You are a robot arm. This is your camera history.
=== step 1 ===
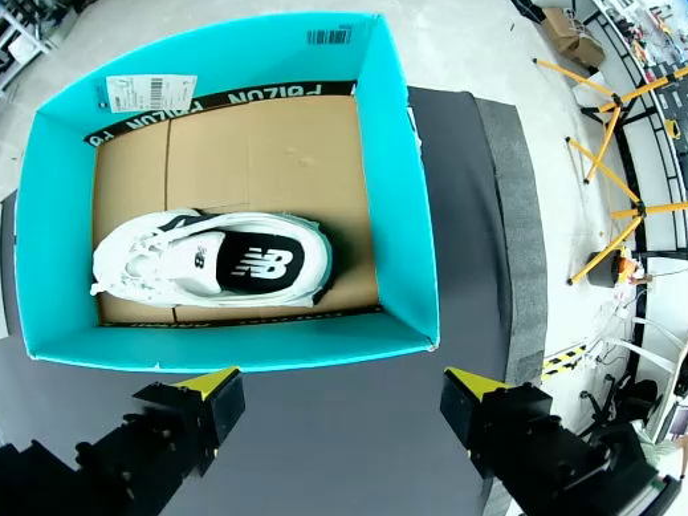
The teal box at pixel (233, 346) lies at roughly 203 mm from the camera.
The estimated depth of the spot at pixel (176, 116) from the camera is 289 mm.
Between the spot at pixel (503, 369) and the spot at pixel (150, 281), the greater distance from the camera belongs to the spot at pixel (503, 369).
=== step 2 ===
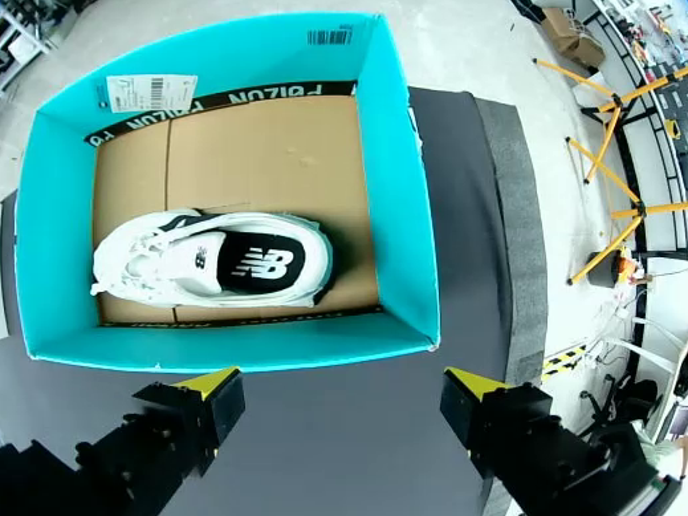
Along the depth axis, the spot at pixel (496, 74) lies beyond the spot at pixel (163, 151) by 932 mm.
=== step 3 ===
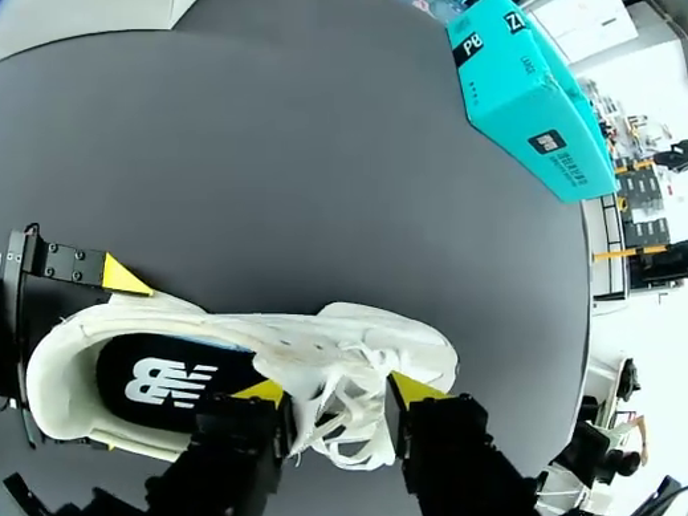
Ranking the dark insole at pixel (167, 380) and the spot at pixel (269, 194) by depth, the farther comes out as the spot at pixel (269, 194).
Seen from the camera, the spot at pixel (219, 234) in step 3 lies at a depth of 192 mm.
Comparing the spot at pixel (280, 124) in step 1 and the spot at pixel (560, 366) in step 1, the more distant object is the spot at pixel (560, 366) in step 1.
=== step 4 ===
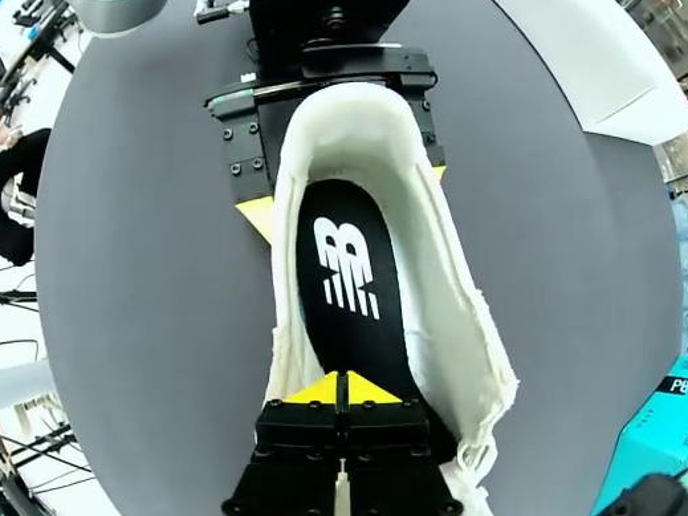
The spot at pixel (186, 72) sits 203 mm from the camera.
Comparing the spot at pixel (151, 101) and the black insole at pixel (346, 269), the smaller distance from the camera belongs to the black insole at pixel (346, 269).
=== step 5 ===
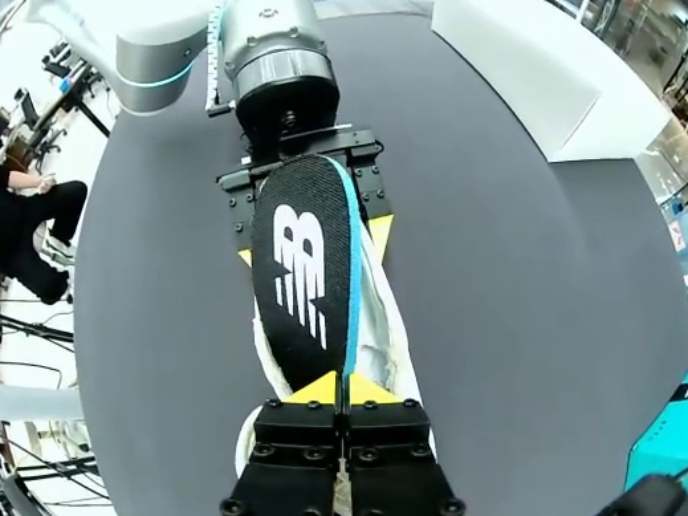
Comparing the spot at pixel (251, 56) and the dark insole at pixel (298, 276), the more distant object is the spot at pixel (251, 56).
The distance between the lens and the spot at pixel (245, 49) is 169 mm.
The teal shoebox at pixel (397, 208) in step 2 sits 230 mm from the camera.
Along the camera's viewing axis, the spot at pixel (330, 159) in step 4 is 118 mm out.
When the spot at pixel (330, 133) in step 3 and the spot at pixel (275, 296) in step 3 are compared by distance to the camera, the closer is the spot at pixel (275, 296) in step 3.
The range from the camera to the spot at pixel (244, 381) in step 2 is 305 mm.
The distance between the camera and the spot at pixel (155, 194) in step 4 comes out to 189 mm.
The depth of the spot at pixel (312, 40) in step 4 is 112 mm.
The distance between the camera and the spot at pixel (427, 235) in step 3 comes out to 280 mm.
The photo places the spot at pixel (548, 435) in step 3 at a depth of 415 mm.
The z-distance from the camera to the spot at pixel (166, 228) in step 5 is 275 mm.
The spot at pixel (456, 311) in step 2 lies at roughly 339 mm from the camera.
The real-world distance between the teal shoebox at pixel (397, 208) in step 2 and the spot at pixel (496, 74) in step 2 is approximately 1705 mm.
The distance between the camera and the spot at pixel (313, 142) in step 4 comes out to 96 mm.
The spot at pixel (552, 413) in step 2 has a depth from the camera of 1220 mm.
